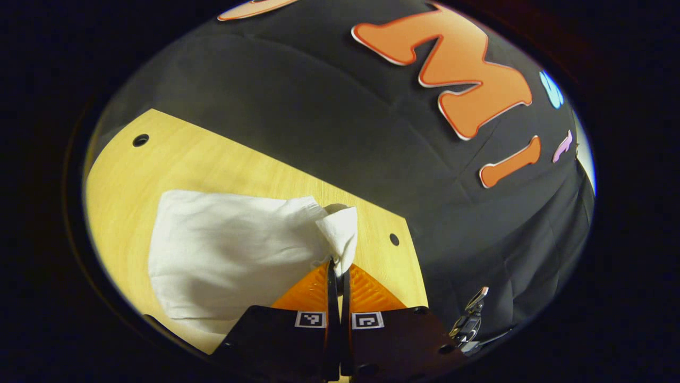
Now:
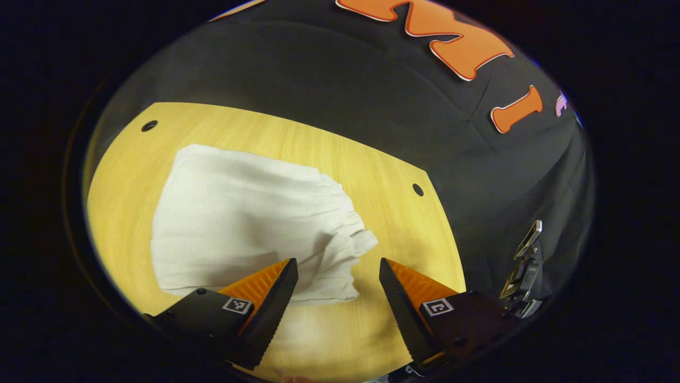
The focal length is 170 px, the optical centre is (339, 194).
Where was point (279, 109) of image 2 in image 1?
[271, 148]
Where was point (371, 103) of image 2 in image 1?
[362, 157]
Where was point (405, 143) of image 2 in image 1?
[388, 195]
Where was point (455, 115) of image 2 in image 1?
[443, 172]
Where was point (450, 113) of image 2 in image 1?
[439, 170]
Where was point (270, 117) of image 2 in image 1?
[261, 154]
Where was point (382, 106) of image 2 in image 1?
[372, 160]
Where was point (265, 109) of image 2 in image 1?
[257, 145]
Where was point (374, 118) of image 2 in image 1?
[362, 171]
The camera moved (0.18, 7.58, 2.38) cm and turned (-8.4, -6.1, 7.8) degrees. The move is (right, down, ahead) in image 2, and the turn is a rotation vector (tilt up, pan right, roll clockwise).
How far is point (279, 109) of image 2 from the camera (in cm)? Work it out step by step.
In image 1: (271, 148)
Lens distortion: too large to triangulate
Depth by eye ≈ 35.3 cm
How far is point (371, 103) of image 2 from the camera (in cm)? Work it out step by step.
In image 1: (362, 157)
Lens distortion: too large to triangulate
Depth by eye ≈ 34.0 cm
